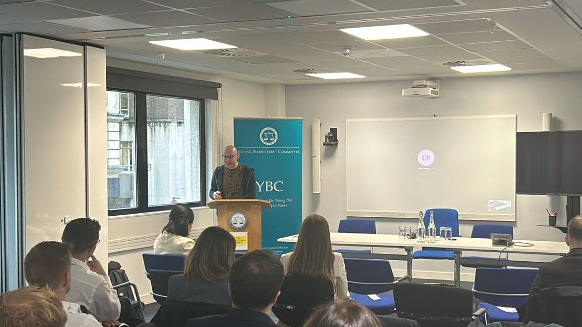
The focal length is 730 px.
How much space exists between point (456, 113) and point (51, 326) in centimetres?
854

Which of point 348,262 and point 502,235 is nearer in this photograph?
point 348,262

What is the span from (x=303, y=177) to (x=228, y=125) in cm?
150

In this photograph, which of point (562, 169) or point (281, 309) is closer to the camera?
point (281, 309)

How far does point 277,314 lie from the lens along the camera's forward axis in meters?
4.78

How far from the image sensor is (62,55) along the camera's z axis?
22.6ft

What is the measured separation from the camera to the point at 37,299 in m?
2.04

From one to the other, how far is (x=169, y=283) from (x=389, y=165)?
671 cm

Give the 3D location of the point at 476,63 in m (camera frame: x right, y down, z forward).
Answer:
(2.18, -1.17, 8.45)

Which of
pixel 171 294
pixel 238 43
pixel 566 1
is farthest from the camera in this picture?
pixel 238 43

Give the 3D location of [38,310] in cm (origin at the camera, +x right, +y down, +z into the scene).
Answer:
(-67, 39, 199)

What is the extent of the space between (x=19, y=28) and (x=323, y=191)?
560 centimetres

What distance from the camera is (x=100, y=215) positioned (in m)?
7.36

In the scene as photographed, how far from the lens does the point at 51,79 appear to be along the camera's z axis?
6778mm

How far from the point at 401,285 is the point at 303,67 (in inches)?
182

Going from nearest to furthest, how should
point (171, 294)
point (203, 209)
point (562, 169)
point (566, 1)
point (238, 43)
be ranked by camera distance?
1. point (171, 294)
2. point (566, 1)
3. point (238, 43)
4. point (562, 169)
5. point (203, 209)

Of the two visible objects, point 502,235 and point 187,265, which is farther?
point 502,235

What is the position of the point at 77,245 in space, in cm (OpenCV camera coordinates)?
(-126, 49, 445)

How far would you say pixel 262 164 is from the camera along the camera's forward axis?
9.91 m

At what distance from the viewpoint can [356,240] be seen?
775cm

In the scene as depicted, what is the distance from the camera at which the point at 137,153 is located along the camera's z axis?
29.9ft

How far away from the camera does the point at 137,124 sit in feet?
29.9

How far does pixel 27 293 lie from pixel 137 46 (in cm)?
556
